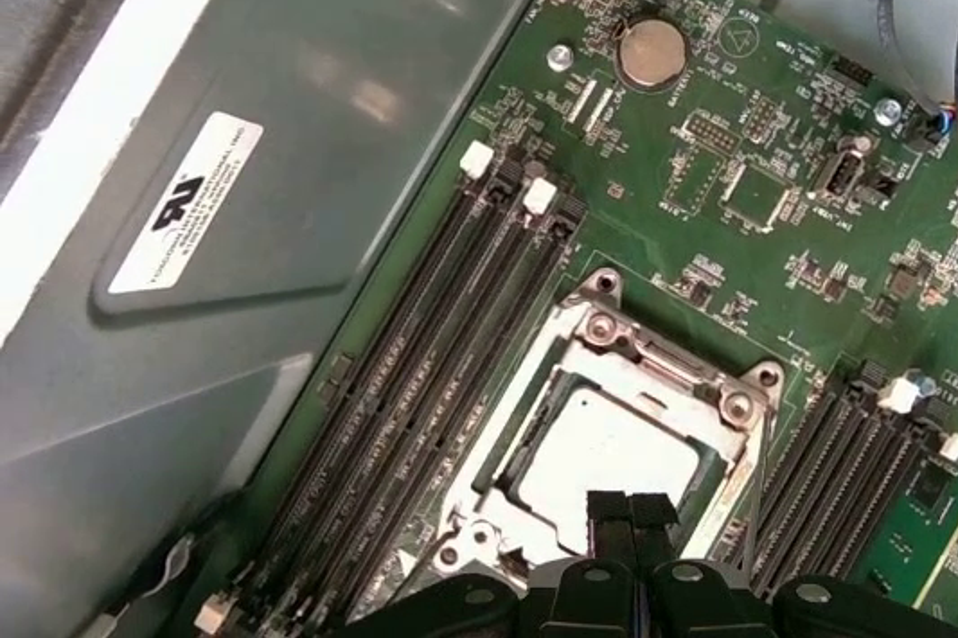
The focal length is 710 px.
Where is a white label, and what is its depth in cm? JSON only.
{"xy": [182, 218], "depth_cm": 10.7}
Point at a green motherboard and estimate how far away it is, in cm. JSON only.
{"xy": [784, 214], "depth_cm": 21.4}
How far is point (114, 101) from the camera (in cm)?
6.8
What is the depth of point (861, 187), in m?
0.213
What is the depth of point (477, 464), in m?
0.210
